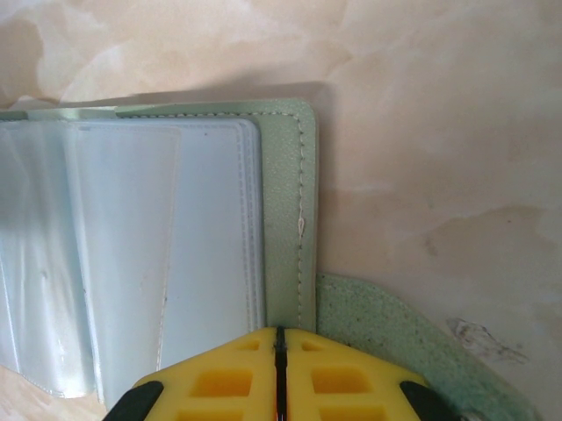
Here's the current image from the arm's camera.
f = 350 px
Q: Find the depth of the cover seen at x=286, y=202. Reply in plain English.
A: 8.0cm from the camera.
Q: Could you check if the surface at x=26, y=407 is closer to the camera than 6.7cm?
A: No
Q: Need depth of the surface at x=391, y=94 from the camera. Reply in plain English.
A: Somewhere near 7.2cm.
